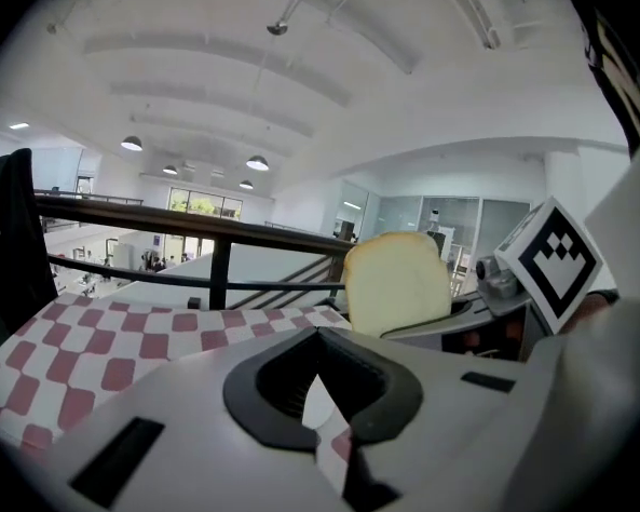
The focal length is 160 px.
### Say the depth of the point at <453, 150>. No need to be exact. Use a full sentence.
Seen from the camera, the point at <453, 150> lies at a depth of 120cm.

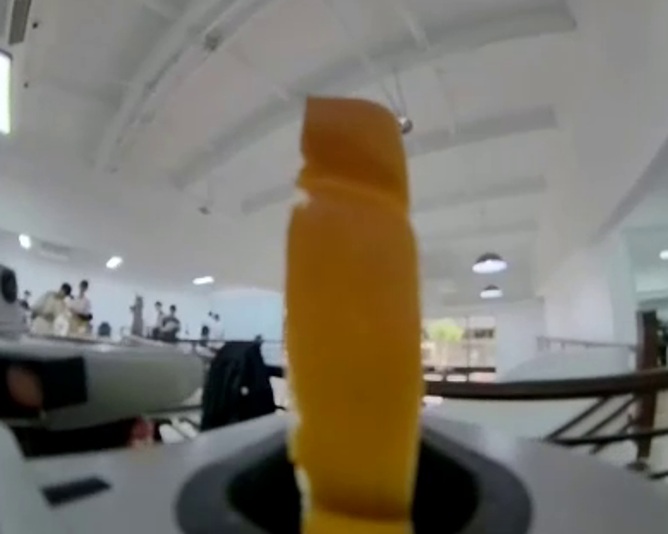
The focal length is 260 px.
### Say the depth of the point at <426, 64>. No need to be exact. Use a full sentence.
Seen from the camera, the point at <426, 64> lies at a depth of 192cm.

